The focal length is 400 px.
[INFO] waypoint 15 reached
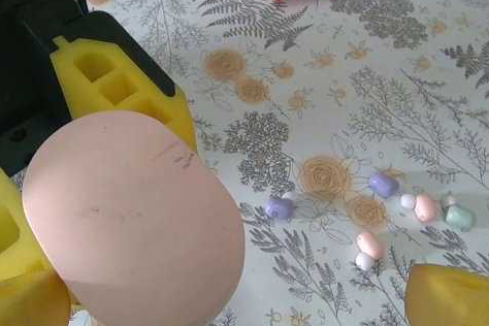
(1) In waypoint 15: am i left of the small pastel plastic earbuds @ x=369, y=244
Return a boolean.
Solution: True
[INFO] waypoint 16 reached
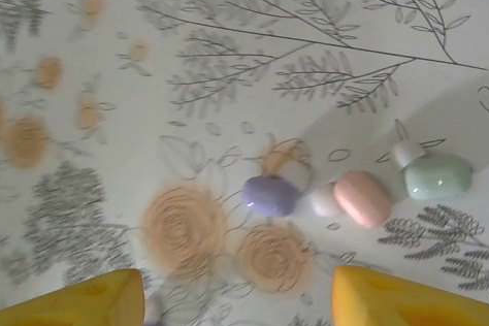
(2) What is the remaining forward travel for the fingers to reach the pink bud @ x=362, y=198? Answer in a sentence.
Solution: The approach-axis offset between the TCP and the pink bud @ x=362, y=198 is 0.048 m.
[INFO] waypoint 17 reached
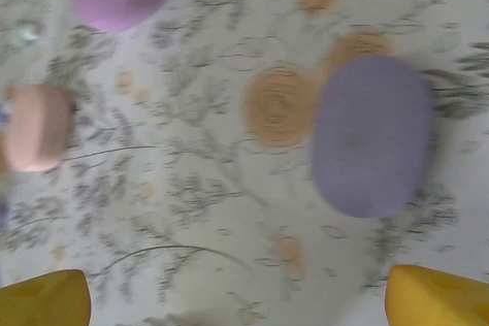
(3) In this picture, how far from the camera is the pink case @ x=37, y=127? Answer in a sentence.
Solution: Along the camera's viewing axis, the pink case @ x=37, y=127 is 0.254 m out.
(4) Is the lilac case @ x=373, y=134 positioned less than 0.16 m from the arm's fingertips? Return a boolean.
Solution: True
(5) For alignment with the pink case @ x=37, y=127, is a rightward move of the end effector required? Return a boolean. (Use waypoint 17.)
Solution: False
